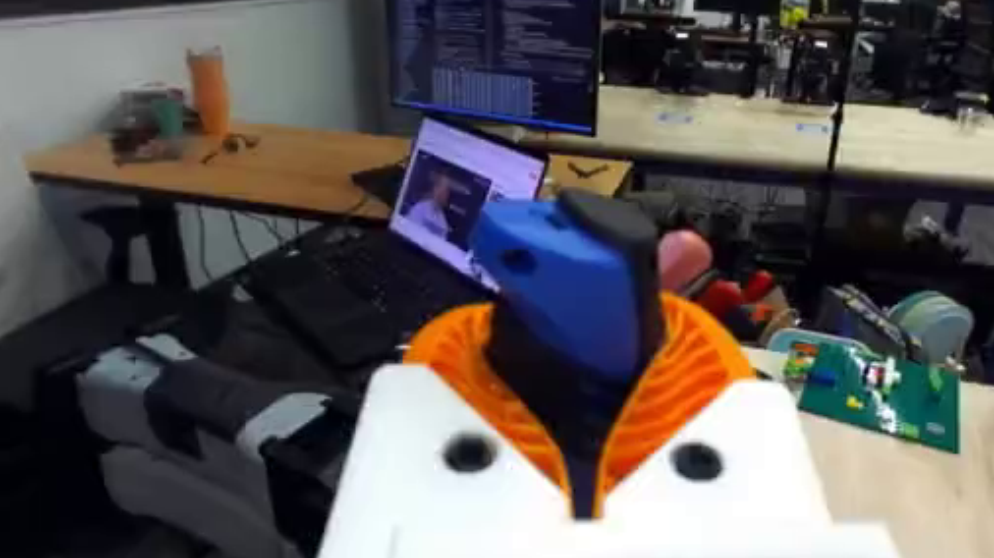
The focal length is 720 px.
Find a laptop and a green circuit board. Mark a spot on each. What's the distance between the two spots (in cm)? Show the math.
Laptop: pixel (356, 287), depth ≈ 101.5 cm
Green circuit board: pixel (906, 407), depth ≈ 78.3 cm
Difference in the image plane ≈ 67.9 cm
Depth difference = 101.5 - 78.3 = 23.2 cm
Total distance = √(difference in the image plane² + depth difference²) = √(67.9² + 23.2²) = 71.8 cm
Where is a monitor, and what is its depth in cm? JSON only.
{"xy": [492, 18], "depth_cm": 159.7}
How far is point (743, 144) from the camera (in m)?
2.208
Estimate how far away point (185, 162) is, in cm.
186.9
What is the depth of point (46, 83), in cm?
195.7
